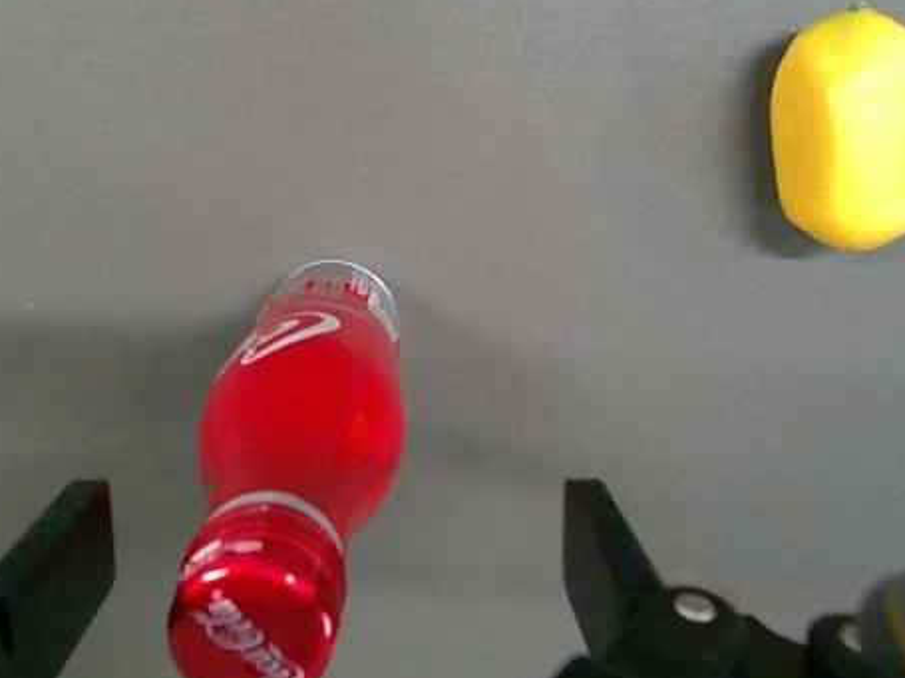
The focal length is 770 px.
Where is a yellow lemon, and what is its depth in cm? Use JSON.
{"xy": [860, 116], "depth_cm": 24.8}
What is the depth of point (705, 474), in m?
0.310
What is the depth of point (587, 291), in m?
0.299
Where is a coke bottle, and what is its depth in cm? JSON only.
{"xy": [303, 410], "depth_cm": 16.3}
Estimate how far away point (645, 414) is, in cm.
30.6
